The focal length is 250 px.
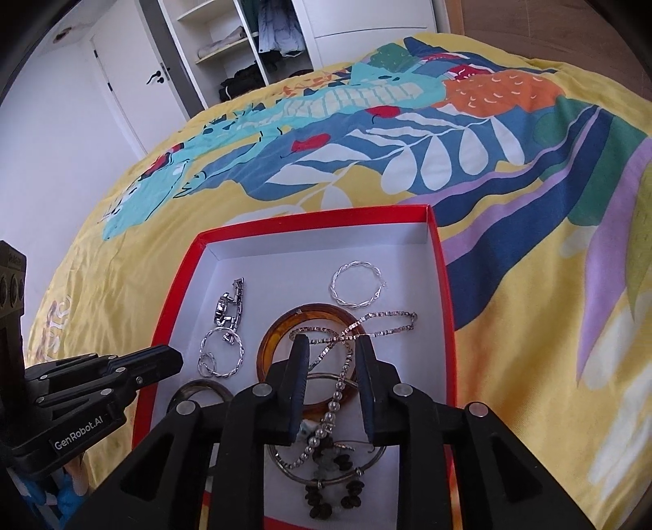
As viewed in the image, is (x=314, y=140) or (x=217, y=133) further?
(x=217, y=133)

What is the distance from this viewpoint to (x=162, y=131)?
1.43m

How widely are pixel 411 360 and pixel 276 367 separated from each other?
8.4cm

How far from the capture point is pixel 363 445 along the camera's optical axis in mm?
118

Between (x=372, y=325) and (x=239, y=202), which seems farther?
(x=239, y=202)

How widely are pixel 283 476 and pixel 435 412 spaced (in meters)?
0.11

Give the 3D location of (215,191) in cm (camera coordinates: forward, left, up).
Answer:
(31.9, 16.7, 12.6)

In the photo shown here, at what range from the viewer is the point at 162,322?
0.17 m

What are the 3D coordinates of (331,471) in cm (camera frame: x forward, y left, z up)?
(11.0, 0.0, -10.8)

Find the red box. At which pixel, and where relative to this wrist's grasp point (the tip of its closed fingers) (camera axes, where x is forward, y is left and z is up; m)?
(438, 261), offset (0.011, -0.063, 0.046)

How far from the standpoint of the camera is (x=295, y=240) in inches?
7.93

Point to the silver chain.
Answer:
(359,326)

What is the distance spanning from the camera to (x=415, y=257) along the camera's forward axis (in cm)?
17.6

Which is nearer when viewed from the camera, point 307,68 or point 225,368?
point 225,368

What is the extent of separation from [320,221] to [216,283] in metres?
0.12

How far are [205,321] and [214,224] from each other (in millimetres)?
126

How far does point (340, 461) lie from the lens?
11.2cm

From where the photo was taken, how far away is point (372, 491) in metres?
0.10

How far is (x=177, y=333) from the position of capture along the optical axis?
0.18 meters
